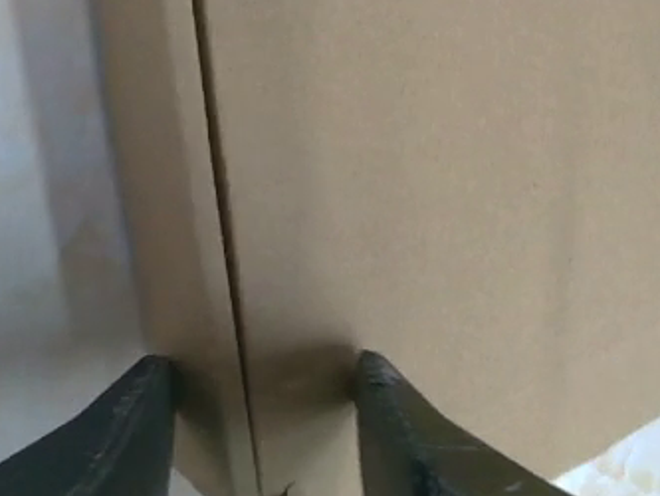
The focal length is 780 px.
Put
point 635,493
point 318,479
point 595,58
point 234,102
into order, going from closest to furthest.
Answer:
point 234,102
point 318,479
point 595,58
point 635,493

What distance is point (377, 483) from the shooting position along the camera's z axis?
0.11 metres

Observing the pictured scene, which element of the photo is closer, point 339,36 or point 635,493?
point 339,36

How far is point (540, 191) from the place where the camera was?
178 millimetres

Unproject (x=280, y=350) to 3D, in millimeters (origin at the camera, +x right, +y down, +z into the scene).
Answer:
(-9, 18, 137)

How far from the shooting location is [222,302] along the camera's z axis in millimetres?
130

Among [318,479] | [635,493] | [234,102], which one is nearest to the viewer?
[234,102]

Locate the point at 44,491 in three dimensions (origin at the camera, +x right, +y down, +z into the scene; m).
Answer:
(-0.030, 0.026, 0.079)

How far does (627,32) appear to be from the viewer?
192 millimetres

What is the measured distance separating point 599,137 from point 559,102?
0.058 ft

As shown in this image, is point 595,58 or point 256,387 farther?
point 595,58

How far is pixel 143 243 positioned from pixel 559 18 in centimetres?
10.3

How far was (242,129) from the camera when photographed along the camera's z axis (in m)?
0.13

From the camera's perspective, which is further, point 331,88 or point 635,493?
point 635,493

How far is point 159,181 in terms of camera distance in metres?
0.13

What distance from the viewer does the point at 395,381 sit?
0.13 meters

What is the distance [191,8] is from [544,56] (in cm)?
8.6

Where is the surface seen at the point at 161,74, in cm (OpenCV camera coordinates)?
(-2.7, -2.8, 12.3)

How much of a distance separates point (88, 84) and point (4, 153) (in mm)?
20

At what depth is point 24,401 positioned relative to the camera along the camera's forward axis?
0.14m

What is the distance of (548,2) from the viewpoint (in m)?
0.17

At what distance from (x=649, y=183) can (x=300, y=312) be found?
113 mm

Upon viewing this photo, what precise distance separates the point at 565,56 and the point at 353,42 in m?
0.06
